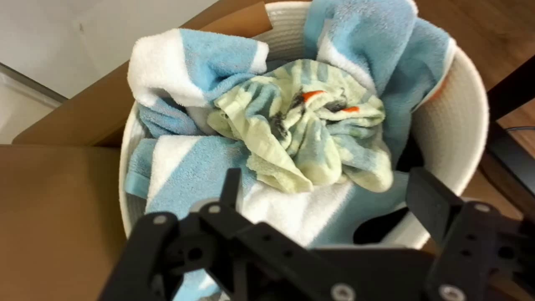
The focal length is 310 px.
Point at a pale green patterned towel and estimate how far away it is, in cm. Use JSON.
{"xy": [301, 113], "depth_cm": 32.8}
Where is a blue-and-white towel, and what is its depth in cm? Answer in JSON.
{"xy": [368, 36], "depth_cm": 36.4}
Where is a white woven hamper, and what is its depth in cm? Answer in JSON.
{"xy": [450, 120], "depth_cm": 37.1}
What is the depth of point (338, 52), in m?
0.376
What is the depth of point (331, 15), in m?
0.361
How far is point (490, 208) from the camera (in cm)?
11.5
